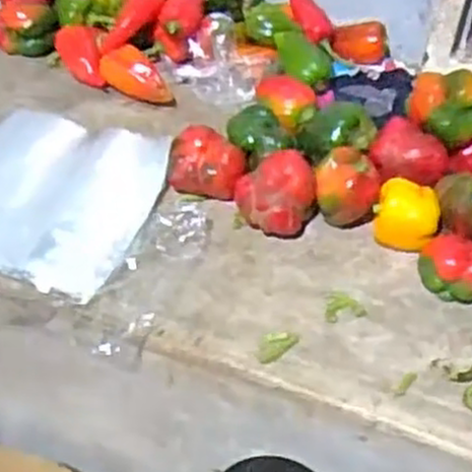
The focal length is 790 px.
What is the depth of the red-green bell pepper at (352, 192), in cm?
65.0
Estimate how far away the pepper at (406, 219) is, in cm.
63.0
